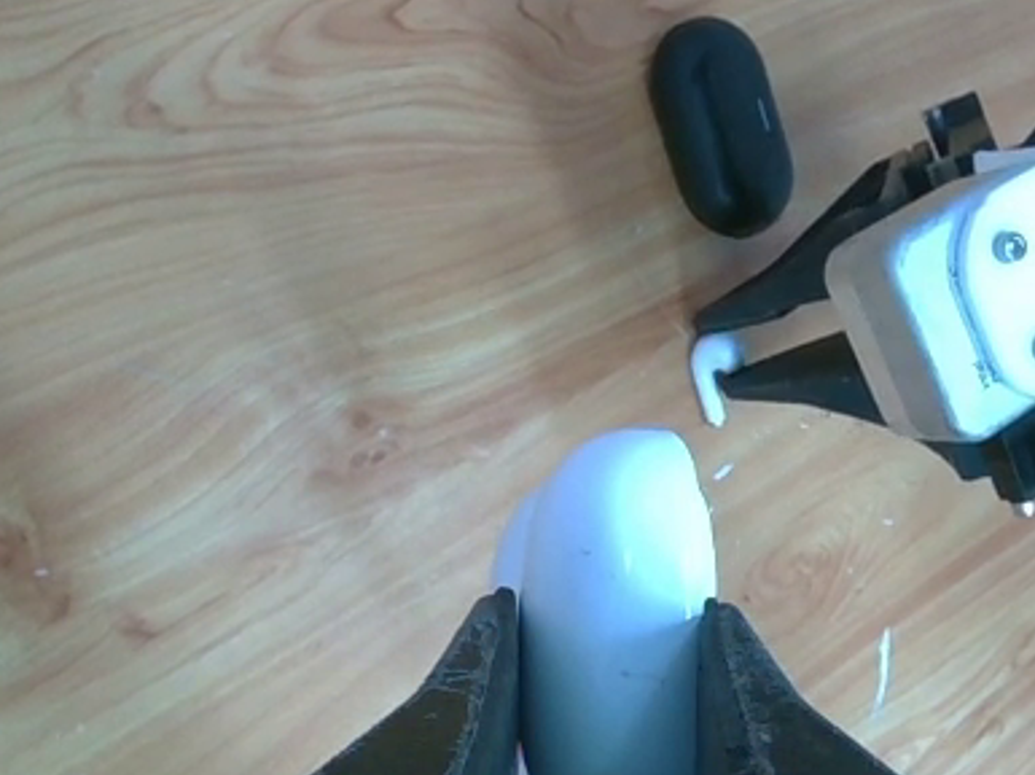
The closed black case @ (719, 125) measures 3.8 cm across.
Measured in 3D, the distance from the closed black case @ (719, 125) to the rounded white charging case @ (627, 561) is 25.1 cm.
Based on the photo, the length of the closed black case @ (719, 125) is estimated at 6.8 cm.
